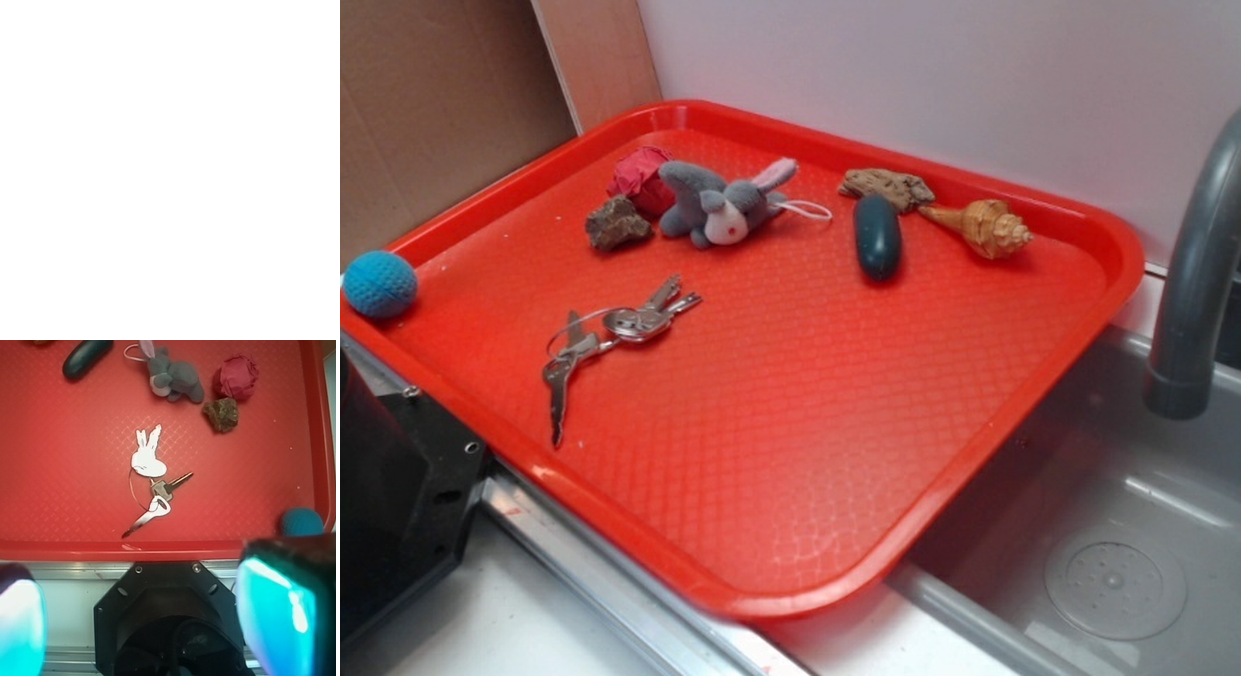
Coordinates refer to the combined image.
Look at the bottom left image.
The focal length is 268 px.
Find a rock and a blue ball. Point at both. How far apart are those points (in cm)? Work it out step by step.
Rock: pixel (221, 413), depth ≈ 27.7 cm
Blue ball: pixel (300, 522), depth ≈ 27.6 cm
Difference across the image ≈ 14.1 cm
Depth difference = 27.7 - 27.6 = 0.1 cm
Straight-line distance = √(difference across the image² + depth difference²) = √(14.1² + 0.1²) = 14.1 cm
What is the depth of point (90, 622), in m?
0.286
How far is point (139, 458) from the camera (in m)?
0.294
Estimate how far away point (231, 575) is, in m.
0.285
